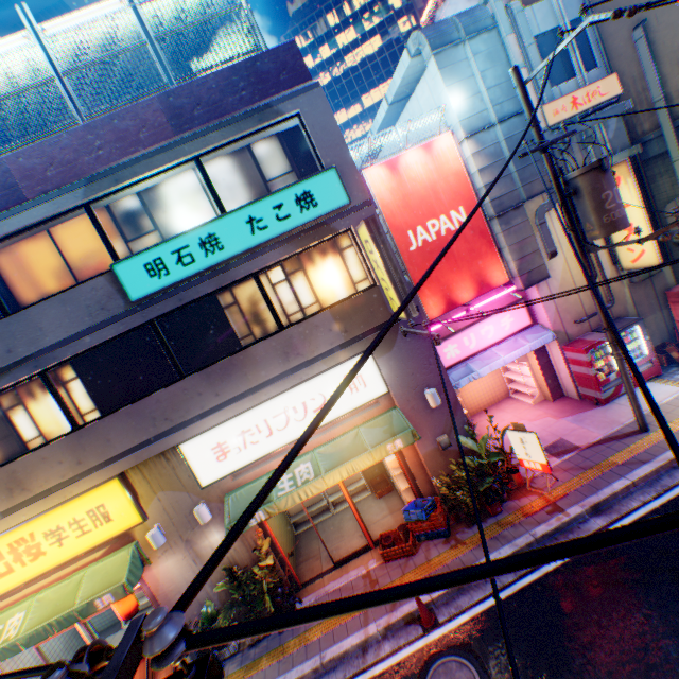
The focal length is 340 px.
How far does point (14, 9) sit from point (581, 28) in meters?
22.5

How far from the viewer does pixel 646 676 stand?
5191 mm

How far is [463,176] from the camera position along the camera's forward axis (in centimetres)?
1051

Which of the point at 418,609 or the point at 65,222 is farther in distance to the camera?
the point at 65,222

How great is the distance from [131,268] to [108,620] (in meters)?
12.5

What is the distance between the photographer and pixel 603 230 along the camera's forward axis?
7500 mm

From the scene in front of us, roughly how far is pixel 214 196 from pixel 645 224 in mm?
12210

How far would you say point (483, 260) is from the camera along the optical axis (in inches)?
426

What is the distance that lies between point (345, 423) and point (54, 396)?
7101 millimetres

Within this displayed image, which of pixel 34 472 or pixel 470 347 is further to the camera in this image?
pixel 470 347

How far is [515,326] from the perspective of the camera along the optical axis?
1187cm

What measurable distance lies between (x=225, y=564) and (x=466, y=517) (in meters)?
6.63

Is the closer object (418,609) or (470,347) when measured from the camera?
(418,609)

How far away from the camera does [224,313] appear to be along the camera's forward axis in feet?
29.5

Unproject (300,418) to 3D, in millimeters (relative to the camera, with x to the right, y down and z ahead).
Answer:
(-1019, 2079, 8930)

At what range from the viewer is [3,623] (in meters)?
8.12

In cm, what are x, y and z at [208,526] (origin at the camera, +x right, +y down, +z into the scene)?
(-347, 496, 899)

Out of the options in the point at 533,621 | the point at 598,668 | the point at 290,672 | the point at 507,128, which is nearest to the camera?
the point at 598,668

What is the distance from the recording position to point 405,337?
9023 millimetres

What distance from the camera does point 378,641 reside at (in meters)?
7.46

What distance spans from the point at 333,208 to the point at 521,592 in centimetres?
951

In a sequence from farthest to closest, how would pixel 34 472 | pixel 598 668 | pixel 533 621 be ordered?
pixel 34 472
pixel 533 621
pixel 598 668

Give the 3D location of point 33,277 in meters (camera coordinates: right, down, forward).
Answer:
(-7.44, -1.51, 8.26)
